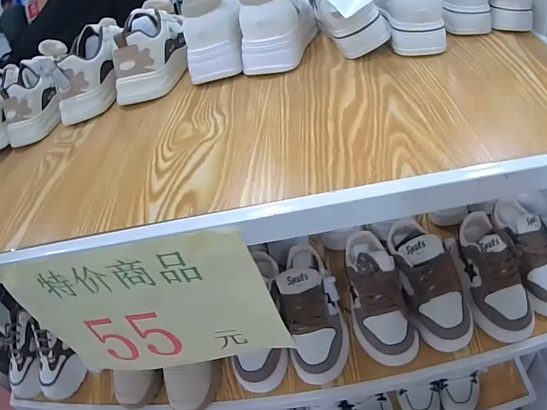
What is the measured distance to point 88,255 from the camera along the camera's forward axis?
1.145 feet

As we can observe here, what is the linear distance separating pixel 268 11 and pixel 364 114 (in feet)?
0.612

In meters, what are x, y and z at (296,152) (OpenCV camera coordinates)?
(0.021, -0.048, 0.374)

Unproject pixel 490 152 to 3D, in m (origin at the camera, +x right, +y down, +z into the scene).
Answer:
(0.185, -0.046, 0.314)

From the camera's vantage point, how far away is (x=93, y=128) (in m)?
0.527

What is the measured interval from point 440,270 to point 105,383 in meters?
0.645

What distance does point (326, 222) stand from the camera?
0.319 metres

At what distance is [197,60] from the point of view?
1.668 feet

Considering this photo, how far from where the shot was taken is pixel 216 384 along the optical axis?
634 millimetres

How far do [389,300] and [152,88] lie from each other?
46.0cm

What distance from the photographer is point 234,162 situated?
383mm

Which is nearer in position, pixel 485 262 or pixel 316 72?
pixel 316 72

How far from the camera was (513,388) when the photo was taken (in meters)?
0.790

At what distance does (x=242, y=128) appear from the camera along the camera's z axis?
0.426m

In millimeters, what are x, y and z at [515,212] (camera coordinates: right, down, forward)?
(414, 17, 616)

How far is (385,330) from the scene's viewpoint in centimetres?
56.8

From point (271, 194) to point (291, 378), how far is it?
38.4cm

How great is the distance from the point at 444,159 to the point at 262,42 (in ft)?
0.909

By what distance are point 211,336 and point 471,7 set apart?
0.552 metres
